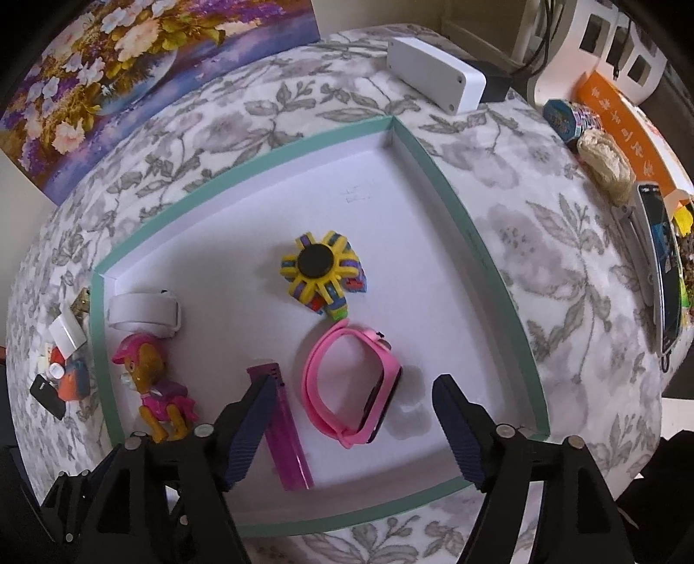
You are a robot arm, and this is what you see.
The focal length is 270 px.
### The spot occupied by the pink watch at pixel (324, 420) is where the white case at pixel (446, 90) needs to end up; what move in the camera's left/right, up/down and forward/back directions gets it there? Give it in centimeters.
left: 10.1, down: 25.5, back: 4.0

### Is the colourful spinner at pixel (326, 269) down or up from the purple tube as it appears in the image?
up

### Is the pink watch narrow enough to fit between the fingers when they open to 3 cm? Return a boolean.
false

### In terms of the image's left and right, which way does the white case at pixel (446, 90) go to reach the purple tube?
left

### State whether the colourful spinner lies to the right or left of the white case at pixel (446, 90) as seen in the image.
left

